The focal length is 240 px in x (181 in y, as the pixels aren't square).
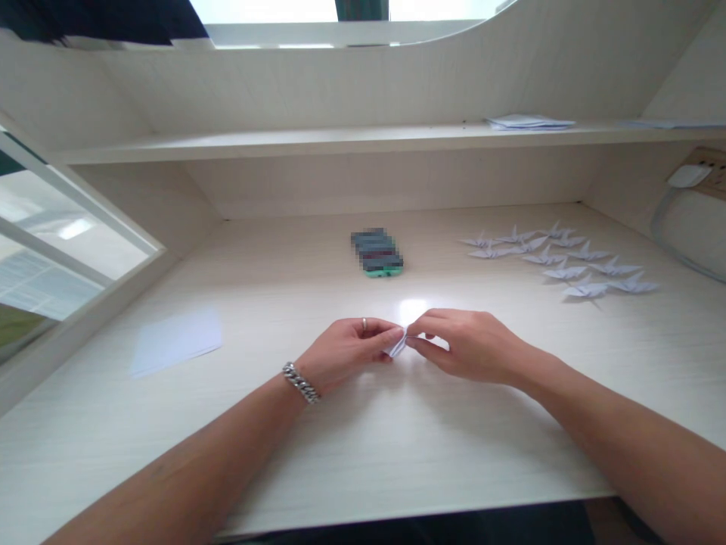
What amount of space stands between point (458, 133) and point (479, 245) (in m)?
0.252

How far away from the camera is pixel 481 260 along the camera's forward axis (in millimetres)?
418

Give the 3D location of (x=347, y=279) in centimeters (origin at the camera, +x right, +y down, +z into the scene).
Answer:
(-2.4, 1.6, 43.4)

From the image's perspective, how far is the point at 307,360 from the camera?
0.235 metres

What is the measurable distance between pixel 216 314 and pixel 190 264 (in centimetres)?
19.3

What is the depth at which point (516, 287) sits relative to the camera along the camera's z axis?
0.356 metres

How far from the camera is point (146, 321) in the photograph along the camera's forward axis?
395mm

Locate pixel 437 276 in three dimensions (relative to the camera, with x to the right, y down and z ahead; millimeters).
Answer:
(133, 11, 406)

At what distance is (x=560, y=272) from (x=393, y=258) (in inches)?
11.23

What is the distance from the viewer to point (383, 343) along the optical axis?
25.6 cm

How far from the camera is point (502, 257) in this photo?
16.36 inches

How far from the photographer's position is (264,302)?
1.301ft

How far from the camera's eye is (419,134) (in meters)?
0.373

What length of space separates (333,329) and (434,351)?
0.114 metres

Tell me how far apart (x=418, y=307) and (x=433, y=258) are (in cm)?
15.6

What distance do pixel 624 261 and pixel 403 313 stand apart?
467 mm

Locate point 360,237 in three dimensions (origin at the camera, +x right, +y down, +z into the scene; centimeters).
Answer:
(-0.2, -9.7, 50.0)

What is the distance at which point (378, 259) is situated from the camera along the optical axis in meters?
0.429
